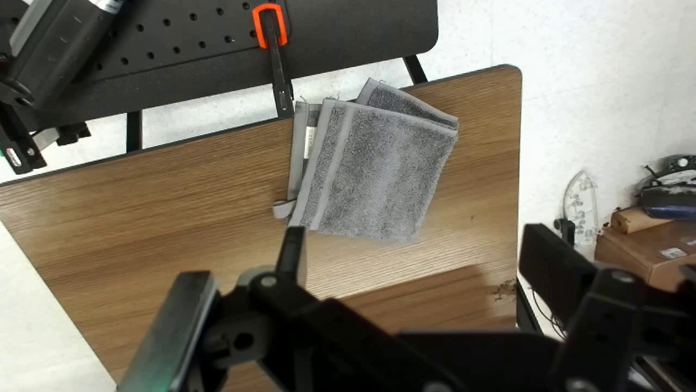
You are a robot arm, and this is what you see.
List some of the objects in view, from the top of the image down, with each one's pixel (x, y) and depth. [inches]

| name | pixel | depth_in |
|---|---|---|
| orange and black clamp | [269, 22] | 15.1 |
| gray towel | [374, 93] | 17.3 |
| gray towel | [372, 172] | 18.1 |
| brown paper roll | [632, 219] | 52.6 |
| cardboard box | [656, 254] | 48.5 |

